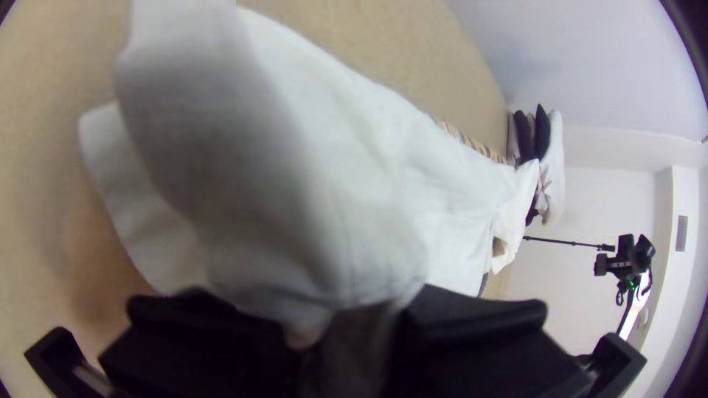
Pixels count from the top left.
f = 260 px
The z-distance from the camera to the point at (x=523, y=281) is 45.9 inches.
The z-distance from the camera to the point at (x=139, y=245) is 2.8 inches.
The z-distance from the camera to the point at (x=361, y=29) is 5.5 inches.
